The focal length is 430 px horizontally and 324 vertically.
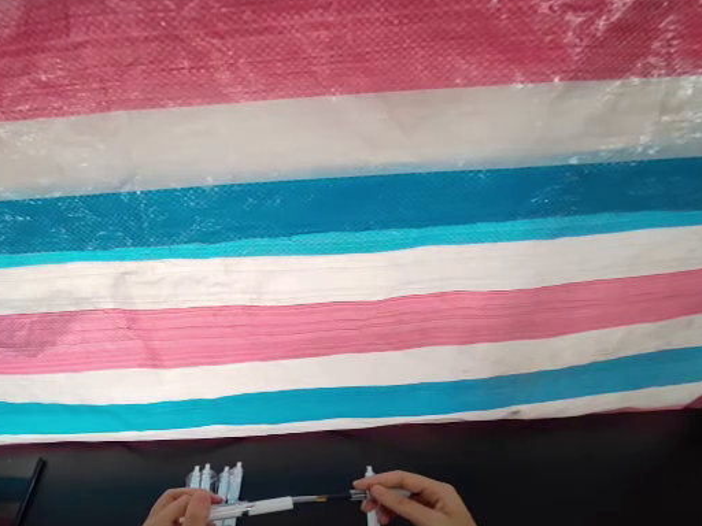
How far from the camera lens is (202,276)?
1.089 feet

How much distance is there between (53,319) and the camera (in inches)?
13.01

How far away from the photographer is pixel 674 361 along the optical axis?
1.725 feet

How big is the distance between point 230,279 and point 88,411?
25.0 centimetres

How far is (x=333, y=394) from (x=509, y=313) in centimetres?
19.0

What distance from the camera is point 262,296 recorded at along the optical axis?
34.5 centimetres

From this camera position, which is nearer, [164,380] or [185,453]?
[164,380]

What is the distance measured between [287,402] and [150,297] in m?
0.196

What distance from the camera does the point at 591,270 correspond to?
398mm

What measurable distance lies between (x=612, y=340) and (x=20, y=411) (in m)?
0.607

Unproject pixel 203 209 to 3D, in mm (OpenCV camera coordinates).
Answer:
(-99, -48, 292)

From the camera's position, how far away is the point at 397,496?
1.014ft

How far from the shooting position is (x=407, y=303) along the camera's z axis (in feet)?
1.234

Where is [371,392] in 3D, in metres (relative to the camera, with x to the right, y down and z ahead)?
(0.022, 0.170, 0.421)

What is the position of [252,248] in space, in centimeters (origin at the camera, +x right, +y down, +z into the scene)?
(-7.4, -1.4, 32.3)

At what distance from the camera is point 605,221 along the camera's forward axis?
1.210 feet

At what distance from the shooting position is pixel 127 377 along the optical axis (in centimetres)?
34.9

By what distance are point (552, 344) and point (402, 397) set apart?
0.155 meters

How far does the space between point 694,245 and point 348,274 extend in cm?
28.8

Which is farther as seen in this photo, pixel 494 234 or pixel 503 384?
pixel 503 384
